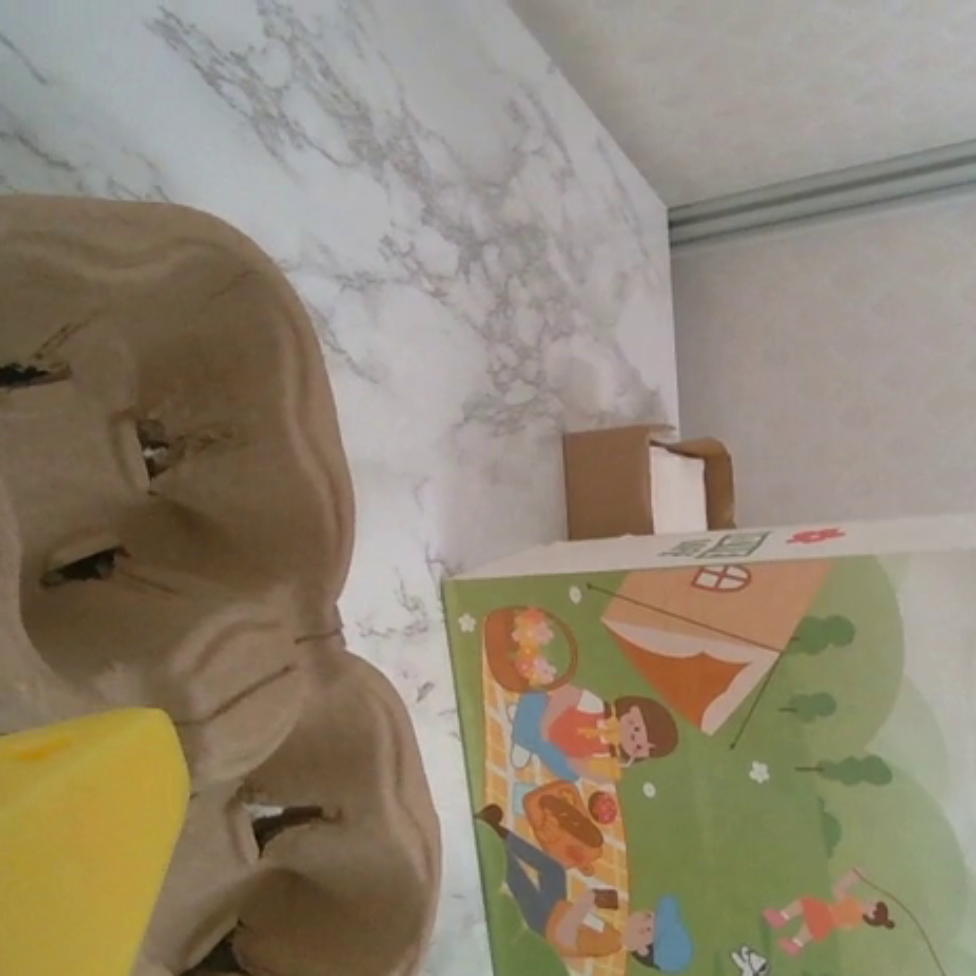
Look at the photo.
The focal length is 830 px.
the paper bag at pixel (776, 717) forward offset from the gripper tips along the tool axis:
15 cm
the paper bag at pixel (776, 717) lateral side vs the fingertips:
Right
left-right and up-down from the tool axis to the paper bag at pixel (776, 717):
Right: 6 cm, then down: 14 cm
